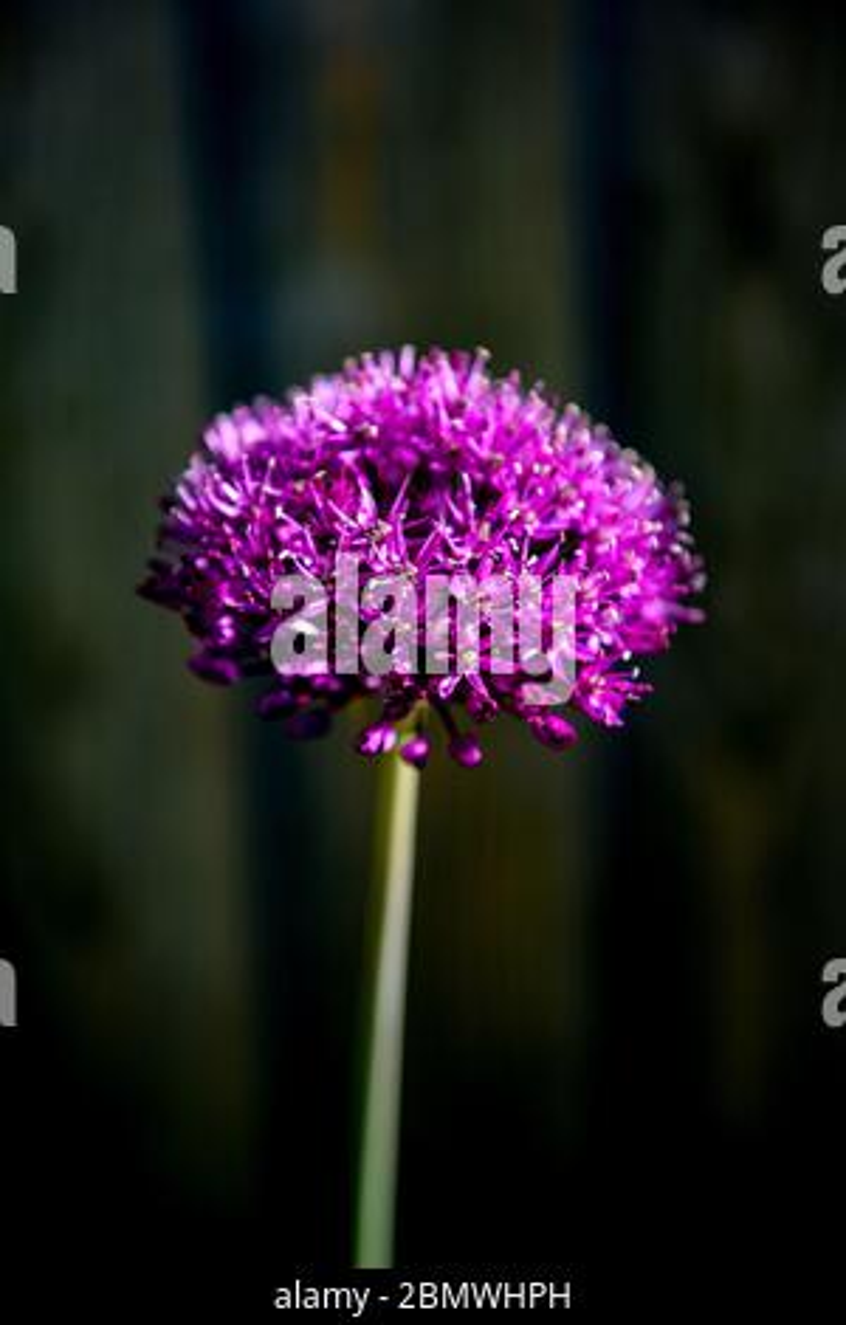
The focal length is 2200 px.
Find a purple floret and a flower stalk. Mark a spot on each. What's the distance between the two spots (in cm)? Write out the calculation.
Purple floret: at (424, 517), depth ≈ 32.9 cm
Flower stalk: at (384, 1010), depth ≈ 33.7 cm
Difference in the image plane ≈ 7.6 cm
Depth difference = 33.7 - 32.9 = 0.8 cm
Distance = √(difference in the image plane² + depth difference²) = √(7.6² + 0.8²) = 7.6 cm
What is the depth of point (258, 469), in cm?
34.1
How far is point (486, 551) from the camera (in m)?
0.315
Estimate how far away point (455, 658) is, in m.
0.311
